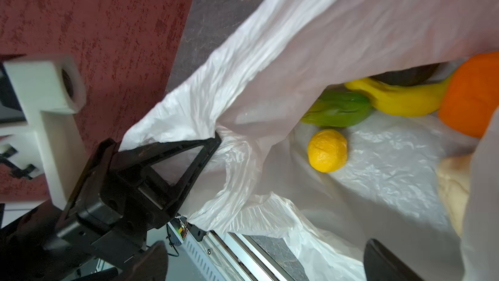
Query: Tell me the width of the lemon in the real world. Report lengths in cm. Tell me briefly.
Result: Approximately 5.1 centimeters.
Query: Camera-to-banana range, in cm? Tell me briefly.
Result: Roughly 23.5 centimeters from the viewpoint.
